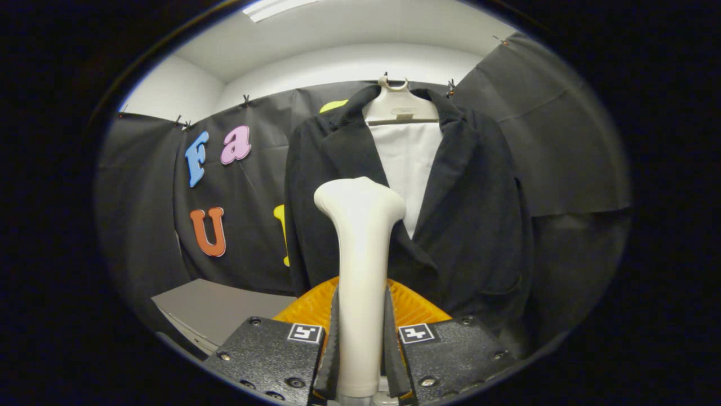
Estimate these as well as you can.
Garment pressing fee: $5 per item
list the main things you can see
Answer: dark jacket, hanger, white handheld device, colored letters, black curtains, gripper
Quick one: depth of the point at (408, 163)? Use inches.
Answer: About 9.1 in
Am I right that the jacket at (474, 225) is closer to the camera than the steamer at (360, 270), or not? True or false?
Answer: False
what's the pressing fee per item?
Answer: $5
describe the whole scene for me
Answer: A gripper holds a white handheld device upright in front of a dark jacket on a hanger. Black sheets are clipped up behind it, with colorful letters on the left. The view is a round fisheye image with black edges.
